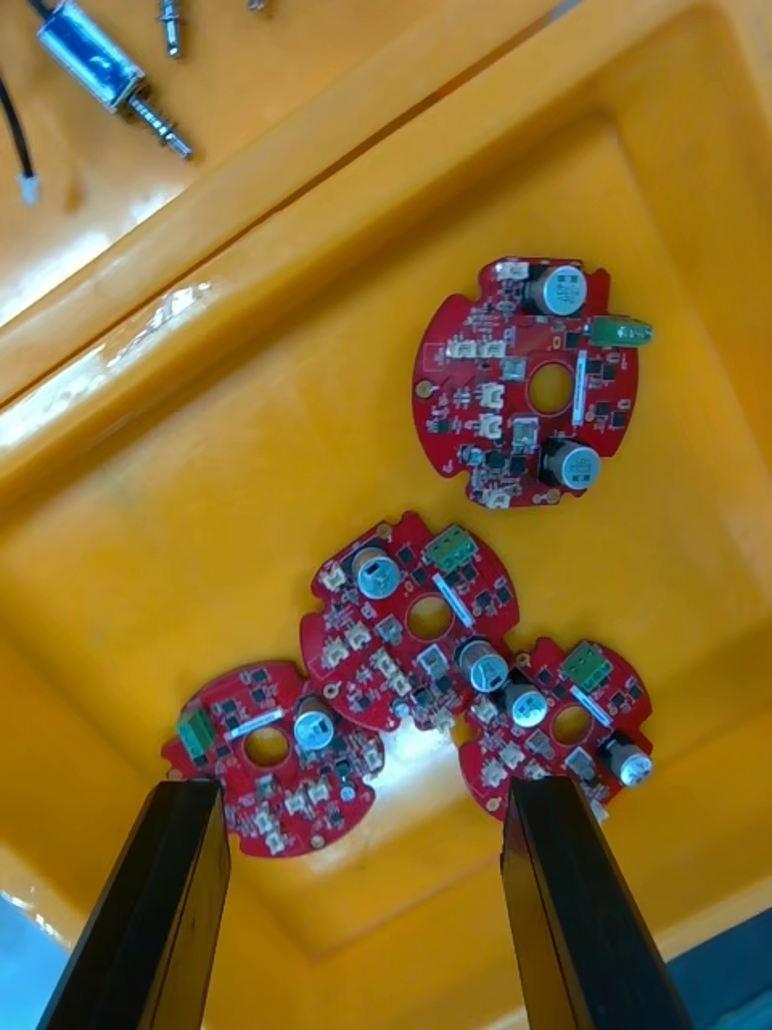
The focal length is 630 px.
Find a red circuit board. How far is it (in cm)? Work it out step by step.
Position in the image: (301, 802)
Endpoints: (214, 681), (344, 832)
Size in the image = √((344 - 214)² + (832 - 681)²) = 199 px
Actual size ≈ 8.9 cm
Depth = focal length × actual size / size in the image = 630 × 8.9 / 199 = 28.2 cm
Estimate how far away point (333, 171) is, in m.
0.159
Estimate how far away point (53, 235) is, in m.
0.216
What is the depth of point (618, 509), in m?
0.260
